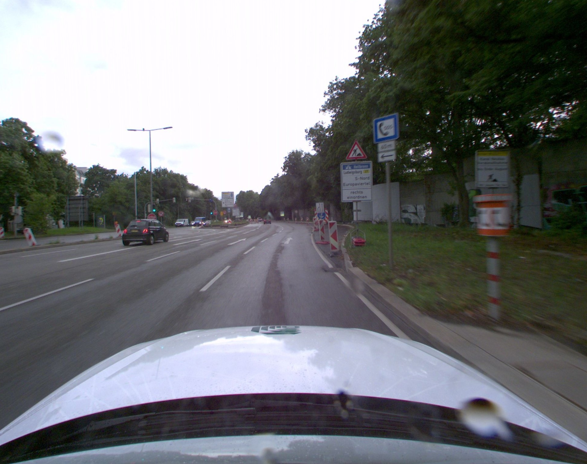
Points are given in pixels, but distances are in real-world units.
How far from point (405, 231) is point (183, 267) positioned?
45.0 feet

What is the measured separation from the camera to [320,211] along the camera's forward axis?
46025 mm

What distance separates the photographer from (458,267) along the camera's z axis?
23.9 feet

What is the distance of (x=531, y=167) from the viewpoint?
15.1 m

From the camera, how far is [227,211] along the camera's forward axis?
43791mm

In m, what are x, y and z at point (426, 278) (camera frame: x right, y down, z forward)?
(2.67, 0.91, 6.32)

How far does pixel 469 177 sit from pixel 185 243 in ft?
54.3

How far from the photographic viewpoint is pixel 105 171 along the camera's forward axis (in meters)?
73.2

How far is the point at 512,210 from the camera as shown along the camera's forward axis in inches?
615

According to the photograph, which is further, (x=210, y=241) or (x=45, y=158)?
(x=45, y=158)

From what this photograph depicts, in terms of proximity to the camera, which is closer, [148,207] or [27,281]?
[27,281]

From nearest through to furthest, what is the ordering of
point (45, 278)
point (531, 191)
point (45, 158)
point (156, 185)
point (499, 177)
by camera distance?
point (45, 278), point (499, 177), point (531, 191), point (45, 158), point (156, 185)

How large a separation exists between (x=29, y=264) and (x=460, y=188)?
63.2ft

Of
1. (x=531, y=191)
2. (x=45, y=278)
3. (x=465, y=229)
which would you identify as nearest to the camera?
(x=45, y=278)

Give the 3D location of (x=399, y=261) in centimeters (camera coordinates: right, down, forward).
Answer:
(266, 73, 784)

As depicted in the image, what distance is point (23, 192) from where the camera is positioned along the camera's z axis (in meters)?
35.4

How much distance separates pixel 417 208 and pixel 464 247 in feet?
65.4

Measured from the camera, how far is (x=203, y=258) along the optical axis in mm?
10433

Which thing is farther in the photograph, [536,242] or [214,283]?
[536,242]

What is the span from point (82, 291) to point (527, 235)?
13.2 m

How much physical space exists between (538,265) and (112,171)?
290 ft

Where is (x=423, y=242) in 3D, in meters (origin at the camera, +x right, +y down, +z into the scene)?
(5.17, 0.39, 12.39)

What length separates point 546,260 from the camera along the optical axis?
297 inches
